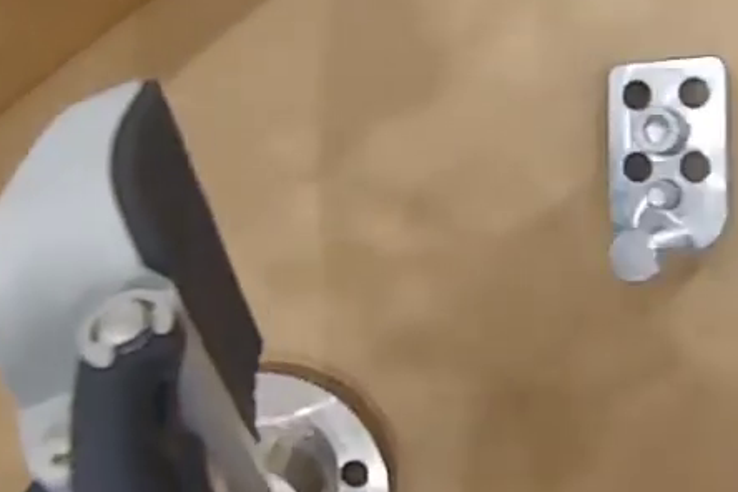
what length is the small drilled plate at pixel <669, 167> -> approximately 4.7 cm
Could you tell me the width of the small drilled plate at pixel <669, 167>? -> approximately 2.9 cm
